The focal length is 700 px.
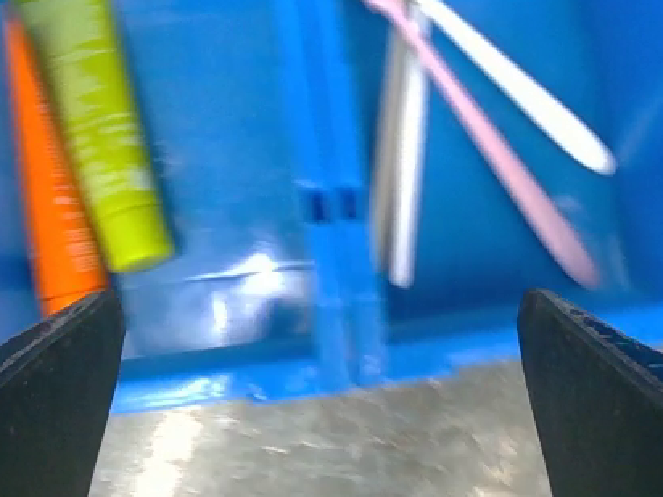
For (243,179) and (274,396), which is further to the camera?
(243,179)

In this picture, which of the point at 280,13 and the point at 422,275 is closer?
the point at 280,13

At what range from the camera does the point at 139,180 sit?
1.003 ft

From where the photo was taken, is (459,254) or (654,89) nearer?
(654,89)

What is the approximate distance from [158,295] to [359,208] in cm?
14.1

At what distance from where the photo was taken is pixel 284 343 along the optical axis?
0.31m

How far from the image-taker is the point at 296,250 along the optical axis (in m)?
0.33

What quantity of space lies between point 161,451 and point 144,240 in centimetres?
10.1

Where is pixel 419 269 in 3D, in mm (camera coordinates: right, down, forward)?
(41, 10, 331)

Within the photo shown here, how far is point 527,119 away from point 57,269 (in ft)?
0.75

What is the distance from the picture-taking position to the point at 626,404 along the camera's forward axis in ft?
0.32

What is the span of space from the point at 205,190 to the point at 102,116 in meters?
0.06

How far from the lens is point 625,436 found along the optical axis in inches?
3.84

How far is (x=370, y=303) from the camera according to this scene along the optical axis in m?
0.22

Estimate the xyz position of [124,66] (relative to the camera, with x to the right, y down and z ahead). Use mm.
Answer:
(-101, -89, 335)

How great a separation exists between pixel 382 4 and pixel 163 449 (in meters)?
0.23

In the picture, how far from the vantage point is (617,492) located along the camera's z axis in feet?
0.33

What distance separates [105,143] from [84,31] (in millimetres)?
60

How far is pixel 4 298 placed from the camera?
11.27 inches

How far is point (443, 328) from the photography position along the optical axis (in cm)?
29.5

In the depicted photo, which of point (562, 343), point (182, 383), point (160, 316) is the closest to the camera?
point (562, 343)

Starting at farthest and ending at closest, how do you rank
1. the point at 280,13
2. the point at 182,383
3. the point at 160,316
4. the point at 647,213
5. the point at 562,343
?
the point at 160,316 > the point at 647,213 > the point at 182,383 > the point at 280,13 > the point at 562,343

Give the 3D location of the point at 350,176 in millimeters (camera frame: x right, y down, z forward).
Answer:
(6, -23, 224)
